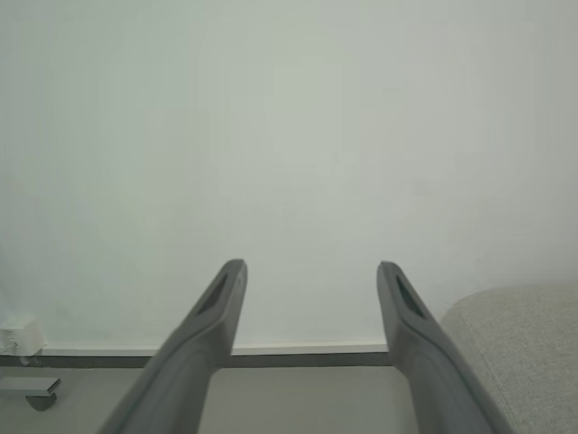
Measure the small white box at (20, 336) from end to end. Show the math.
Physical span ≈ 10.3 cm
Endpoints: (14, 318), (27, 355)
Span in the image = √((27 - 14)² + (355 - 318)²) = 39 px
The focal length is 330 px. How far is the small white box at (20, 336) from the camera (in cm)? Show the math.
Distance = focal length × physical span / span in the image = 330 × 10.3 / 39 = 87.2 cm
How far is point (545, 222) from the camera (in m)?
0.633
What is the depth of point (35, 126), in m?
0.667
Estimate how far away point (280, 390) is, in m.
0.771
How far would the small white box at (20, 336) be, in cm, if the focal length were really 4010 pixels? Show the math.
Distance = focal length × physical span / span in the image = 4010 × 10.3 / 39 = 1059.1 cm
